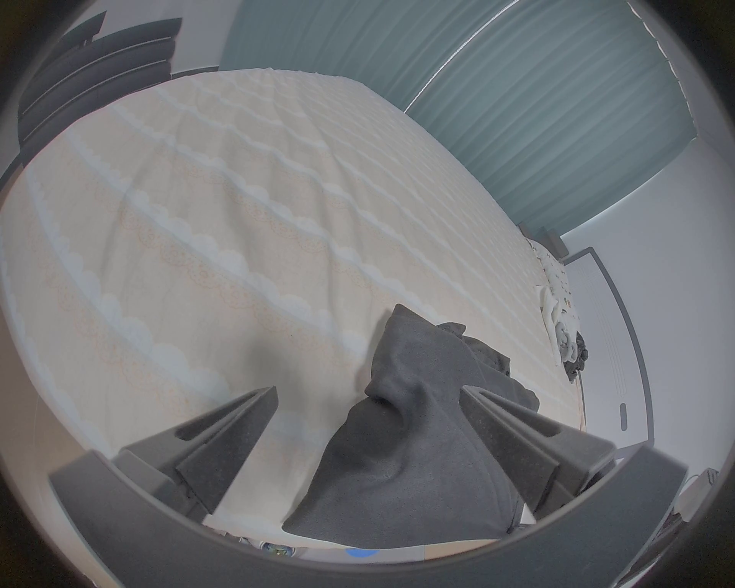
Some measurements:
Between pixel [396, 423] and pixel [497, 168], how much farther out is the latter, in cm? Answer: 104.6 centimetres
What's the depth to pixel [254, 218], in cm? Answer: 15.1 centimetres
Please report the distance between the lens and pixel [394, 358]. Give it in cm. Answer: 13.6 centimetres
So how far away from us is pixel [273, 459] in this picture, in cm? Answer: 9.2 centimetres
